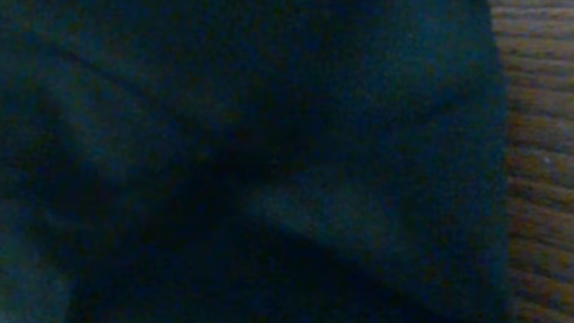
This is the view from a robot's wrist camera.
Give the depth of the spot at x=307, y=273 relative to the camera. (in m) Approximately 0.103 metres.
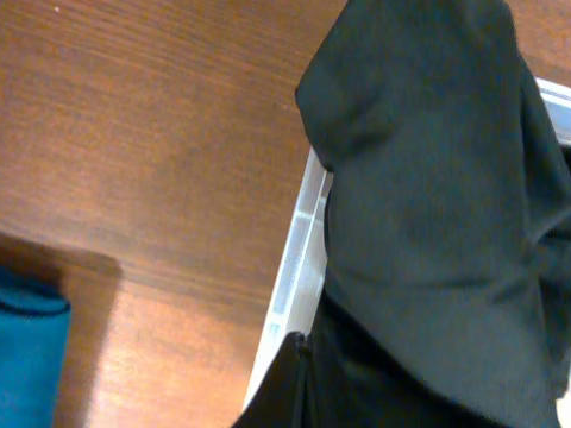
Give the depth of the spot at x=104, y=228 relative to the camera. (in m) Approximately 0.313 metres.
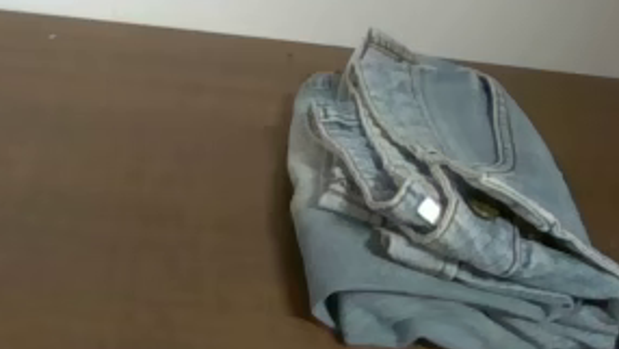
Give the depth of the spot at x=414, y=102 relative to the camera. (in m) Approximately 0.440 metres.
